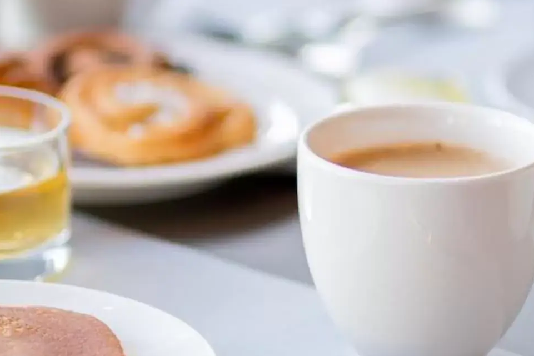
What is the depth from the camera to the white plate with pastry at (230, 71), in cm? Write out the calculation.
Edges: (71, 164), (336, 99)
True span across the view ≈ 15.5 cm
Span in the image = √((336 - 71)² + (164 - 99)²) = 273 px
Focal length ≈ 1820 px
Depth = focal length · true span / span in the image = 1820 · 15.5 / 273 = 103.3 cm
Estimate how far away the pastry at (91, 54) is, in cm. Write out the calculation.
Edges: (35, 89), (168, 58)
True span across the view ≈ 8.0 cm
Span in the image = √((168 - 35)² + (89 - 58)²) = 137 px
Depth = focal length · true span / span in the image = 1820 · 8.0 / 137 = 106.3 cm
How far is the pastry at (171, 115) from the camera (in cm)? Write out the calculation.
Edges: (68, 118), (257, 119)
True span across the view ≈ 10.1 cm
Span in the image = √((257 - 68)² + (119 - 118)²) = 189 px
Depth = focal length · true span / span in the image = 1820 · 10.1 / 189 = 97.3 cm
